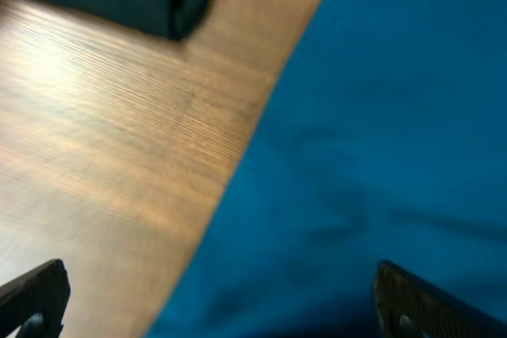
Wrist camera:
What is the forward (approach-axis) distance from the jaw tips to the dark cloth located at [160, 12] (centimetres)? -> 14.0 centimetres or so.
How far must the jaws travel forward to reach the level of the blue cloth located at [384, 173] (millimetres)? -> About 157 millimetres.
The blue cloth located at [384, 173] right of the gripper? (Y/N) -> Y
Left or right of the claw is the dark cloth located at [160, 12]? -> Left, as far as I can tell.
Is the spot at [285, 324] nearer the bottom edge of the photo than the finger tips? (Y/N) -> Y.
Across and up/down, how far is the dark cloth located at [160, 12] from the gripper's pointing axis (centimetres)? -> It's 3.7 centimetres left and 7.2 centimetres up in the gripper's frame.
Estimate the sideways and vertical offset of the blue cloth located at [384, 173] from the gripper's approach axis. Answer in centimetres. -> You'd move 13.3 centimetres right and 4.7 centimetres down.
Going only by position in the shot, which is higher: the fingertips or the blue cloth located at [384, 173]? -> In the shot, the blue cloth located at [384, 173] appears higher than the fingertips.
